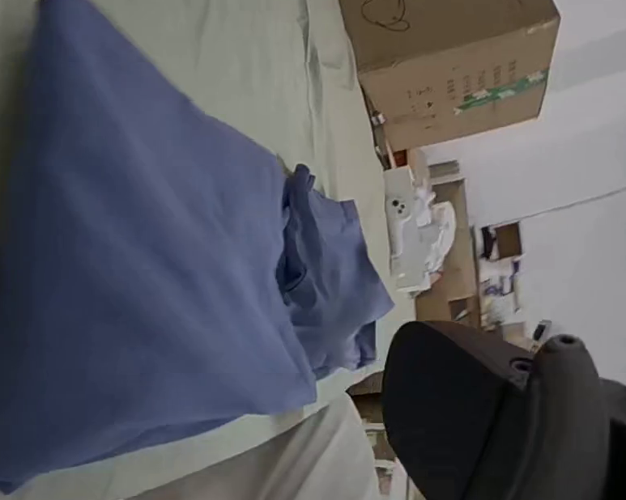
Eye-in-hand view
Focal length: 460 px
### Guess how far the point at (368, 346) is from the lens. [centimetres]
About 48.9 centimetres from the camera.

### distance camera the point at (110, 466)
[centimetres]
Looks like 17.7 centimetres.

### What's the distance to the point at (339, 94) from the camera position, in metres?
Estimated at 0.700 metres.

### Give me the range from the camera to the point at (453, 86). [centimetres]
Close to 108.3 centimetres.

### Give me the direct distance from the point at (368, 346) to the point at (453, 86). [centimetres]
approx 81.7 centimetres

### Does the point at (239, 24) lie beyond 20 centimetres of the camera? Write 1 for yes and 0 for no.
1

